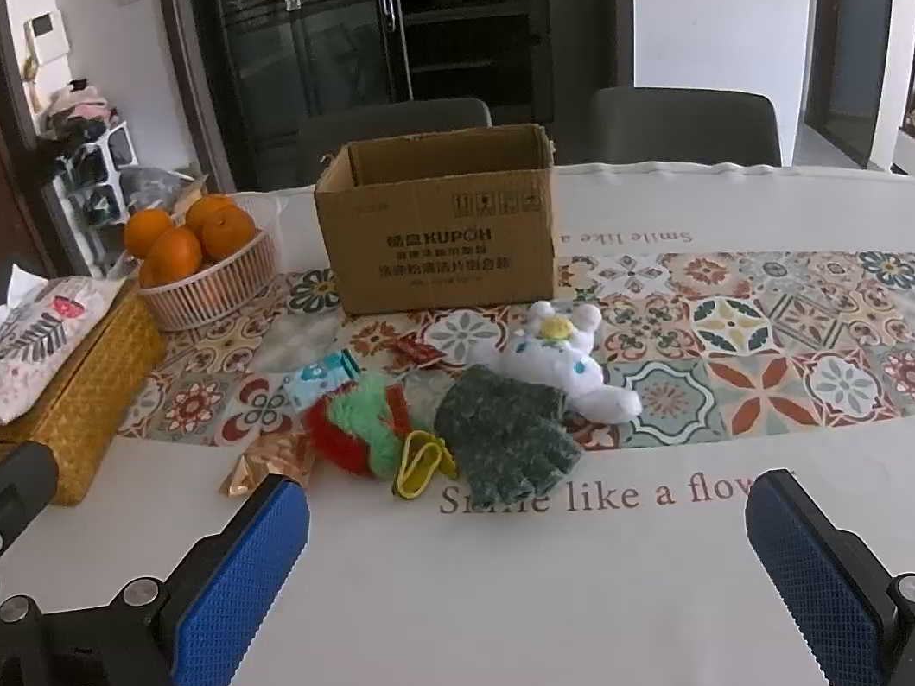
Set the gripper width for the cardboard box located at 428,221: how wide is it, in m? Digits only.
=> 0.226
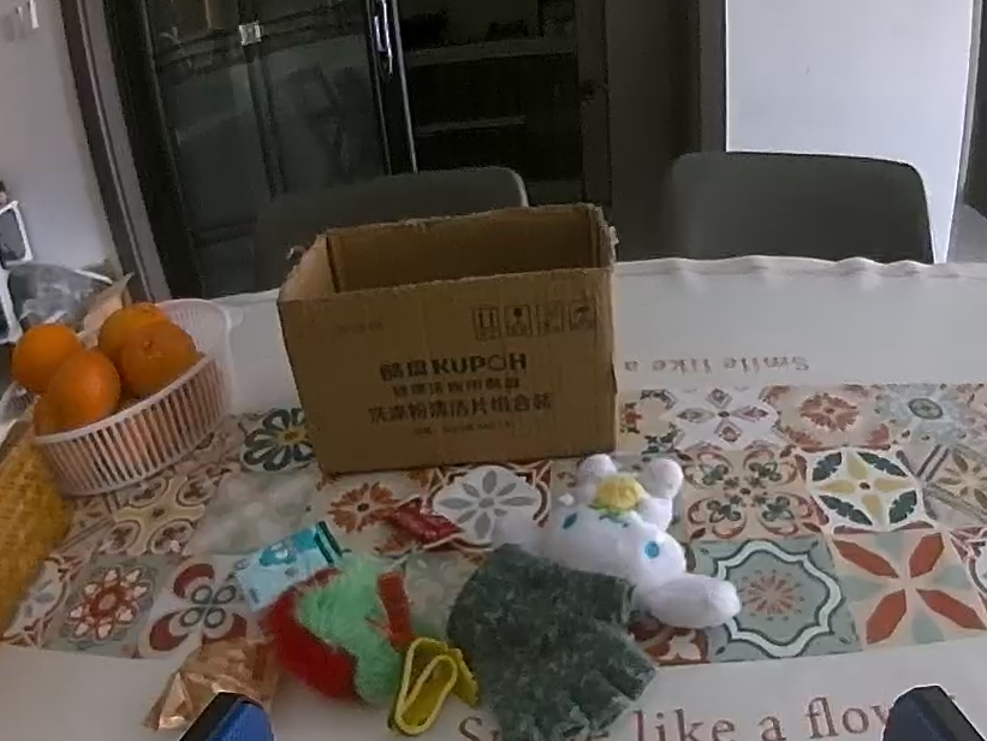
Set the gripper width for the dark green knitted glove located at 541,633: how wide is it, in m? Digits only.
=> 0.093
